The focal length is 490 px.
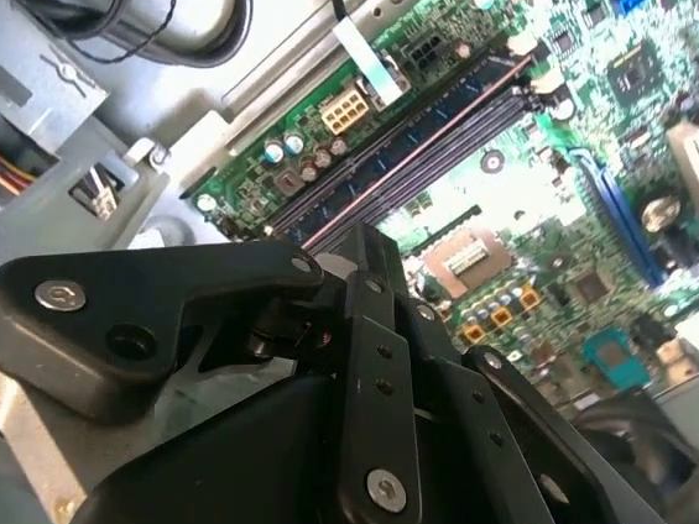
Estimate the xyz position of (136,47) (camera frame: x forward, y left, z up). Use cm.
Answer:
(18.2, 7.9, 8.0)

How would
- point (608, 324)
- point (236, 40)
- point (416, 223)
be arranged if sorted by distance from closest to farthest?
point (236, 40) < point (416, 223) < point (608, 324)

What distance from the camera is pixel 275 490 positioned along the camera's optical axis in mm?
63

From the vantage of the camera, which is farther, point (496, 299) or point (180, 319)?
point (496, 299)

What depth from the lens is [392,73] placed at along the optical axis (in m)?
0.20

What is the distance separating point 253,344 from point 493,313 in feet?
0.66

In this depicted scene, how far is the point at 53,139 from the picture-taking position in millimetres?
171

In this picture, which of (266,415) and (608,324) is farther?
(608,324)

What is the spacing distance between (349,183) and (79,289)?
0.15 m

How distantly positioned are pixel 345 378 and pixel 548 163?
0.20 meters

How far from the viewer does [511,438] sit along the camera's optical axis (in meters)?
0.08

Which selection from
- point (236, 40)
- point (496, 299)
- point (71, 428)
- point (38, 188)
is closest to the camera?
point (71, 428)

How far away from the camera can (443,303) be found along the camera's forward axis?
27.7 centimetres

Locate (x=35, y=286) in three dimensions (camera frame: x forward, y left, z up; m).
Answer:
(0.068, 0.044, -0.003)

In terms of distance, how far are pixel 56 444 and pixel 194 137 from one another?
0.18m

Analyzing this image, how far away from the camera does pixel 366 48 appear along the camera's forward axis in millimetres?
189

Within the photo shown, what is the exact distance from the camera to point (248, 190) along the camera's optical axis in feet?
0.77

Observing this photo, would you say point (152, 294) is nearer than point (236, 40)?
Yes

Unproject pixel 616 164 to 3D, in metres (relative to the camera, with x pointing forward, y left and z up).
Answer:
(0.243, -0.134, 0.049)

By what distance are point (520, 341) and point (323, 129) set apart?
17.6cm

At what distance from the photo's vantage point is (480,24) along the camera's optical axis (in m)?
0.20

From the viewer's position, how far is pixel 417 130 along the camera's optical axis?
0.20 metres
